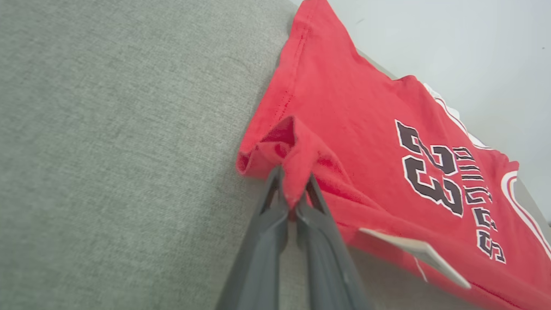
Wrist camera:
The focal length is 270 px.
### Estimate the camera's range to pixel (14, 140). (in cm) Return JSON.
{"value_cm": 10.5}

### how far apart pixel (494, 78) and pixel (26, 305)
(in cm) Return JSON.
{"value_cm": 85.6}

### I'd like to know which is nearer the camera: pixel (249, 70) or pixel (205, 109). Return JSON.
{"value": "pixel (205, 109)"}

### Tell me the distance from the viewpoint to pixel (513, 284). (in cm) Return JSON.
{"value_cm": 16.8}

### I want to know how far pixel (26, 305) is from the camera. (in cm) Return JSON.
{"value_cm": 8.4}

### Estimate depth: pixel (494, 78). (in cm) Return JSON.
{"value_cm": 62.7}

